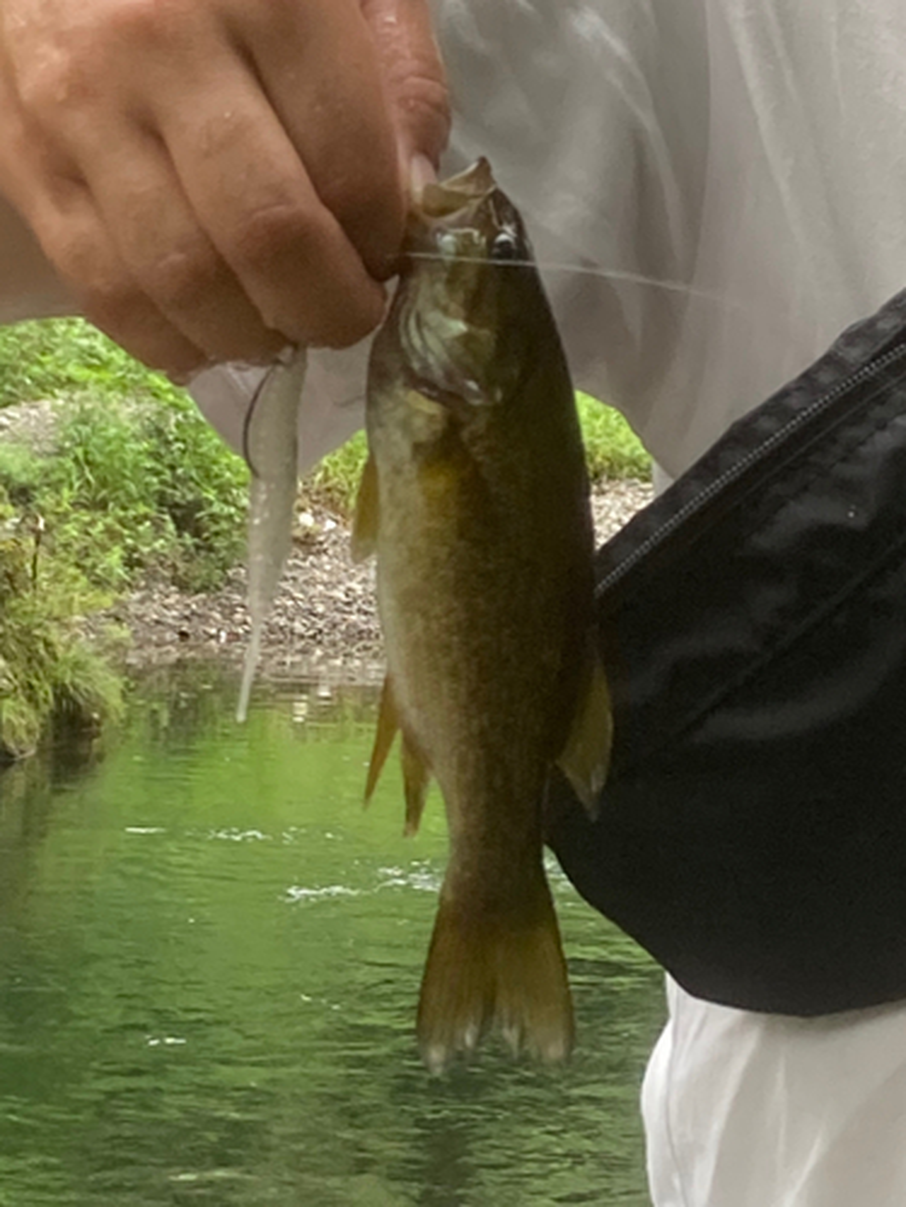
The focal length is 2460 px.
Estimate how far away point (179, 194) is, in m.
0.470
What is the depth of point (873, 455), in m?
0.609
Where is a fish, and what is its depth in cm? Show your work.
Position in the image: (484, 609)
Edges: (462, 175), (513, 1051)
Apparent size = sqrt((513 - 462)^2 + (1051 - 175)^2) = 877 px
Physical size: about 19.0 cm
Distance = focal length * physical size / apparent size = 2460 * 19.0 / 877 = 53.3 cm
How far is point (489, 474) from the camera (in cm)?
52.6
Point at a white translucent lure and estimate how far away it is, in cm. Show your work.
Position in the image: (271, 498)
Edges: (242, 720), (286, 353)
Apparent size = sqrt((286 - 242)^2 + (720 - 353)^2) = 370 px
Physical size: about 7.9 cm
Distance = focal length * physical size / apparent size = 2460 * 7.9 / 370 = 52.5 cm
